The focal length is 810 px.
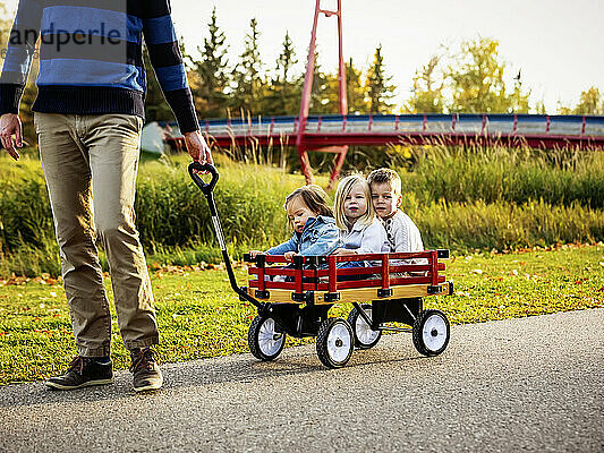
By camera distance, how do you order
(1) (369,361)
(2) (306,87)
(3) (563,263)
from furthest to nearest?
1. (2) (306,87)
2. (3) (563,263)
3. (1) (369,361)

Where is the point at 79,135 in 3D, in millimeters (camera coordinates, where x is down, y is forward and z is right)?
(-429, 3793, -1044)

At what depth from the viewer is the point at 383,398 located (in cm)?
364

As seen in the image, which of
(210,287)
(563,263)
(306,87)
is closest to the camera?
(210,287)

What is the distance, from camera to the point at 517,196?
550 inches

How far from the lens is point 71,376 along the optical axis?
12.7ft

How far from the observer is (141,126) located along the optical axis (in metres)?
3.94

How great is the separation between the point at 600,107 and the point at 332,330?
33294 mm

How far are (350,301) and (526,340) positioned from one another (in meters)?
1.36

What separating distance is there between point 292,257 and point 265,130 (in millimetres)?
36533

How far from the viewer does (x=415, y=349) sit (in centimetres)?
489

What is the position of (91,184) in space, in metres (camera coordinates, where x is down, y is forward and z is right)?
(-0.21, 3.96, -1.04)

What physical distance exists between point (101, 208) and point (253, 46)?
60.5 meters

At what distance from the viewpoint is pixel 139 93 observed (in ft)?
12.9

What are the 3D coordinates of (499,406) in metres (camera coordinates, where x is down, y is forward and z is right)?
(0.77, 3.46, 0.84)

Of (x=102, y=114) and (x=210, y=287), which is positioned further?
(x=210, y=287)

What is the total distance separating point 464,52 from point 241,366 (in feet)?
140

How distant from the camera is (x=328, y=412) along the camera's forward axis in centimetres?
339

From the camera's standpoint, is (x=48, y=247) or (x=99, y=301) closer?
(x=99, y=301)

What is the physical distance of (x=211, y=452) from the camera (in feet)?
9.40

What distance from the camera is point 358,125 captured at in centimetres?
3630

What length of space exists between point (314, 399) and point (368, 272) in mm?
1032

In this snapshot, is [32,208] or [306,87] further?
[306,87]
